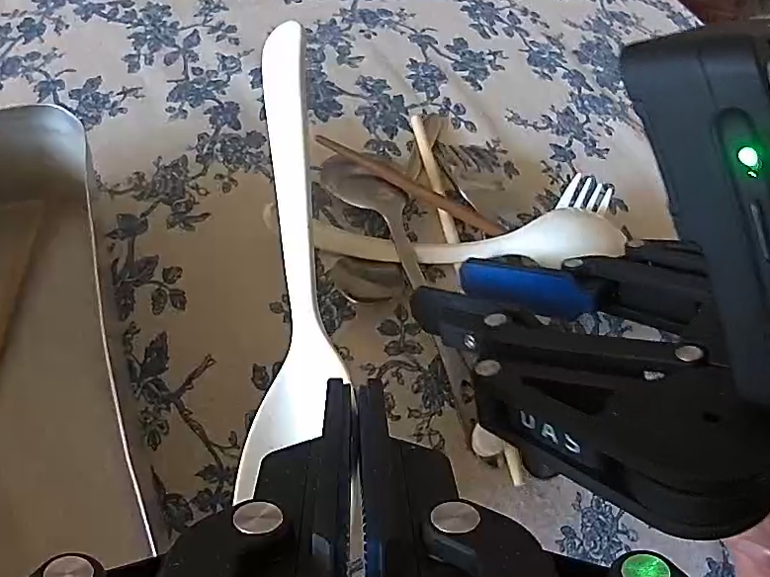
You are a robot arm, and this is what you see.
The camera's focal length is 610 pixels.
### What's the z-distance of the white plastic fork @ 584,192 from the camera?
0.303m

